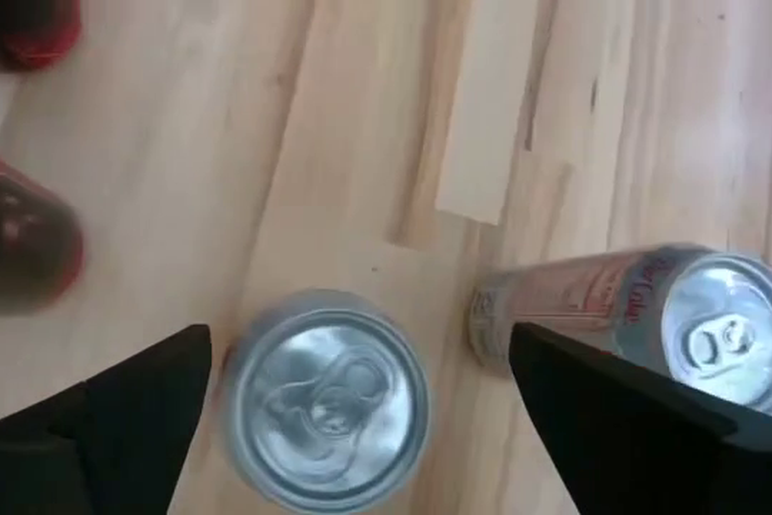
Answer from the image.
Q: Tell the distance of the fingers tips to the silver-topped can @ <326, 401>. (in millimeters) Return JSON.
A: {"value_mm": 24}
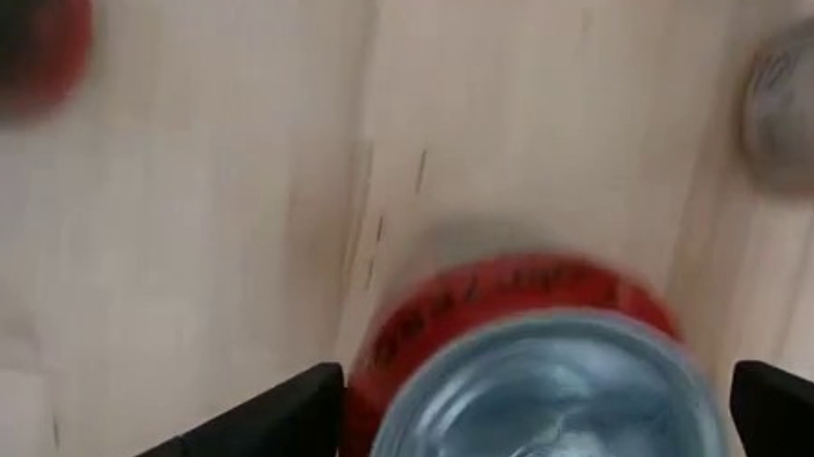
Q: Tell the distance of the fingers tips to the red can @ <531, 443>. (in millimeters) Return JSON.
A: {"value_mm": 25}
